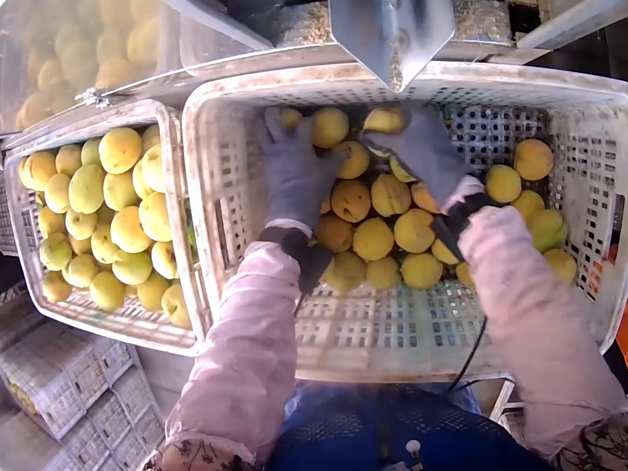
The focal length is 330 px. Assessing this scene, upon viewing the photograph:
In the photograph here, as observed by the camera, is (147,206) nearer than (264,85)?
No

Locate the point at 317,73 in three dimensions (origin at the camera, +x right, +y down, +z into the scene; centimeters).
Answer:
(0.0, -15.2, 28.8)

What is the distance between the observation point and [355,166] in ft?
1.731

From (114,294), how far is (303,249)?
1.305 ft

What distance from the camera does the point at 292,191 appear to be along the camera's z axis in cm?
42.0

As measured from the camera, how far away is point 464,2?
0.180 meters

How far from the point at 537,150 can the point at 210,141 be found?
47.8cm

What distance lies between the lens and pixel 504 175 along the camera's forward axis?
465 mm

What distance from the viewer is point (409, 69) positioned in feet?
0.670

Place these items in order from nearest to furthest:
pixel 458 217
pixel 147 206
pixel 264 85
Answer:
1. pixel 264 85
2. pixel 458 217
3. pixel 147 206

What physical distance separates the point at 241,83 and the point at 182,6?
194 mm

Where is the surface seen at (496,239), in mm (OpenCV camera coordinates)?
(194, 6, 318)

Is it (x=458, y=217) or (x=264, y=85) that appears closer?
(x=264, y=85)

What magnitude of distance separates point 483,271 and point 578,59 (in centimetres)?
141.3

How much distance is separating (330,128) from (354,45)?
313mm

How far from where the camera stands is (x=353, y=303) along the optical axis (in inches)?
21.60

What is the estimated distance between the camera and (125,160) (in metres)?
0.429

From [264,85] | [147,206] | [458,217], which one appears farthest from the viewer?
[147,206]

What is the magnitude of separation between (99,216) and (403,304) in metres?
0.559

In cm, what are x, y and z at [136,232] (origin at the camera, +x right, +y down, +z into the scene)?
(-27.1, -0.2, 45.6)

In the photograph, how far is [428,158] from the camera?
1.244 feet

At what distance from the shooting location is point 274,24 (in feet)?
0.727
